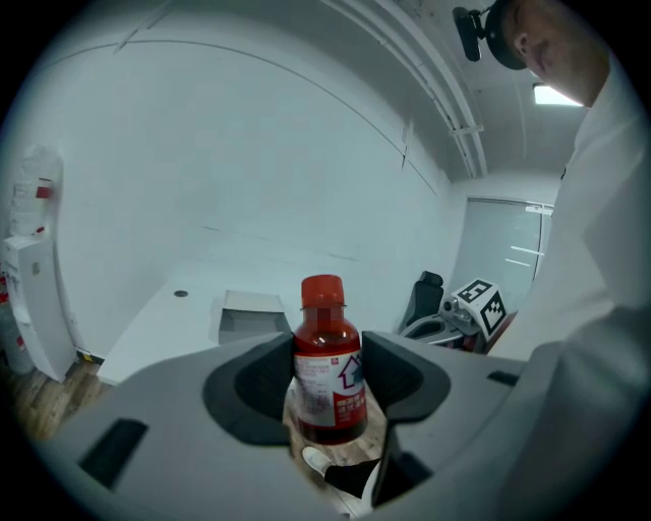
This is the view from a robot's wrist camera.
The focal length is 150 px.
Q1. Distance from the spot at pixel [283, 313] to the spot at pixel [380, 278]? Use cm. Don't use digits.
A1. ninety-eight centimetres

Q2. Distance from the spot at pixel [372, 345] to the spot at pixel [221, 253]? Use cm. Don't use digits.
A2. seventy-four centimetres

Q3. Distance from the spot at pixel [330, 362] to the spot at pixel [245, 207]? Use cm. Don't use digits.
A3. seventy-three centimetres

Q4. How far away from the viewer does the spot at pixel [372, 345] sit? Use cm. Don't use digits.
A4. eight centimetres

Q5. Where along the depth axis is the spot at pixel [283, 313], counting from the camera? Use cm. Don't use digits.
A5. fifty-three centimetres

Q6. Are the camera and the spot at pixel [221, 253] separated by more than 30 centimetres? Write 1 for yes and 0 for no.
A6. 1

